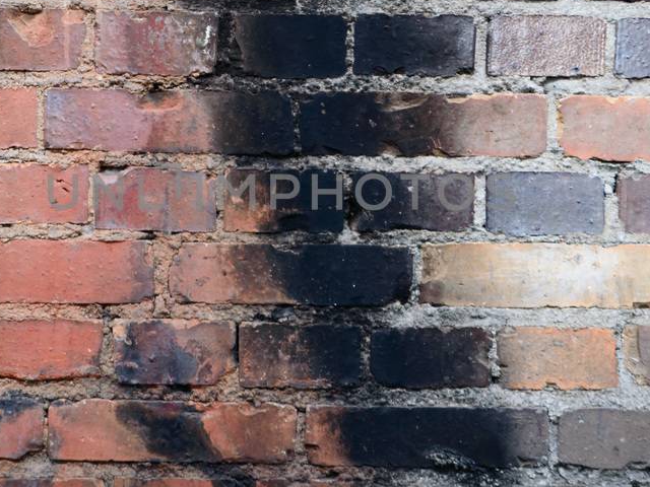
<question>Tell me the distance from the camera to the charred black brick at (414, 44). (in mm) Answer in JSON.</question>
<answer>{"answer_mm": 1025}</answer>
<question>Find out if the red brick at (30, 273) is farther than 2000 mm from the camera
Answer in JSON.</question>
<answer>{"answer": false}</answer>
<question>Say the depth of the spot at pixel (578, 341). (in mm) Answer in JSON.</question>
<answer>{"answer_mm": 1032}</answer>
